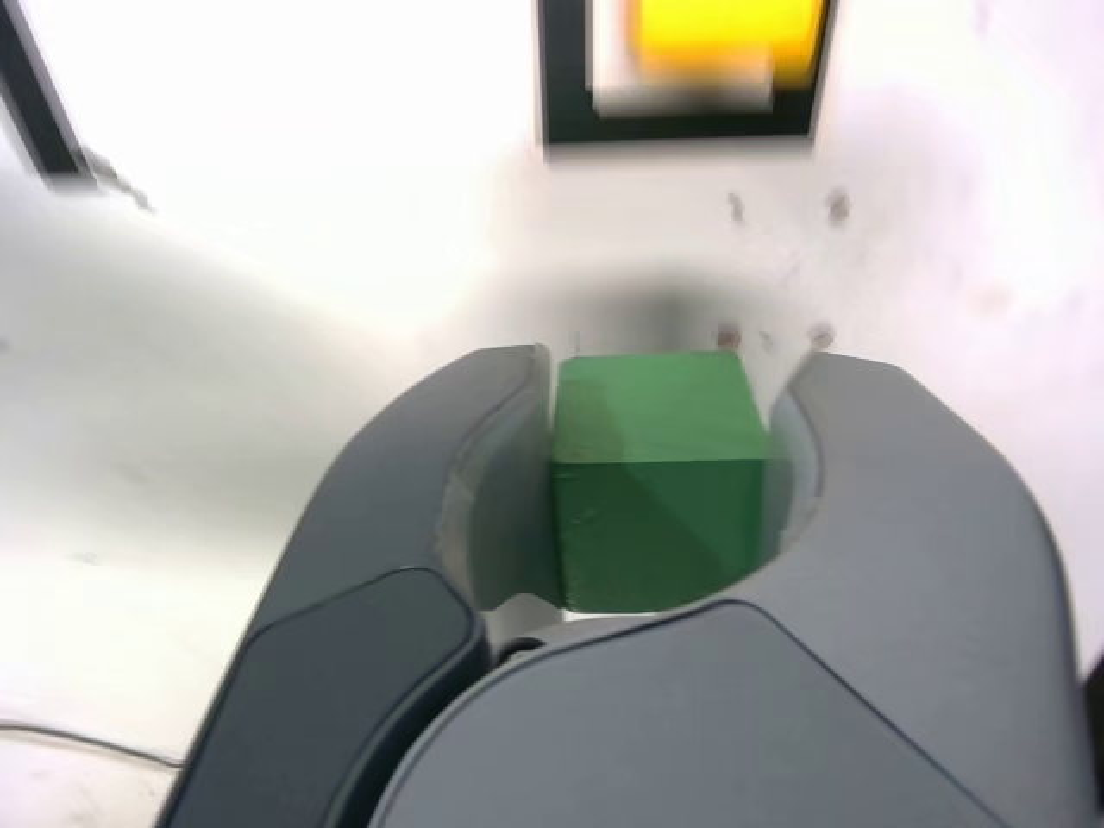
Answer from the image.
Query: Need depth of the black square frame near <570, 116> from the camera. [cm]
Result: 23.7
